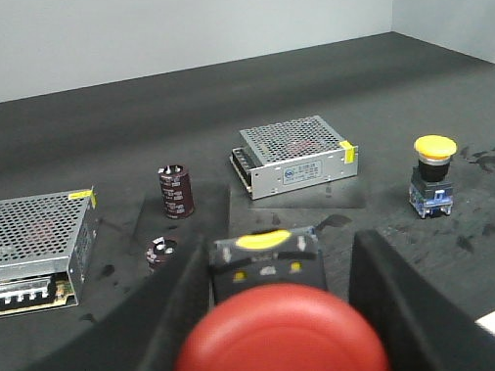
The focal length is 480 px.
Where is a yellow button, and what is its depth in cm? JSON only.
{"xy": [434, 146], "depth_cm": 46.5}
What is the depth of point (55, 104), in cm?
82.5
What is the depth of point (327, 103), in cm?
76.9
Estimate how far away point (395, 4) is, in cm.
110.9
